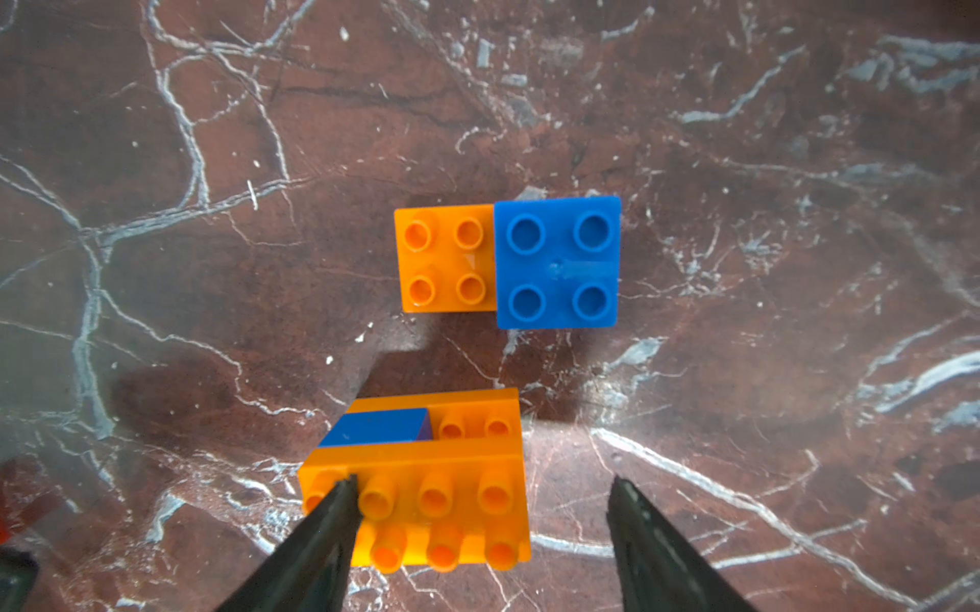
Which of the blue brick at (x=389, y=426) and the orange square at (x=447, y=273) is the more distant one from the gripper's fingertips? the orange square
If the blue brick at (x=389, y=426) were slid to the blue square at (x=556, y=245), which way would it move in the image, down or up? up
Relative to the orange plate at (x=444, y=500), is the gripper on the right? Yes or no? yes
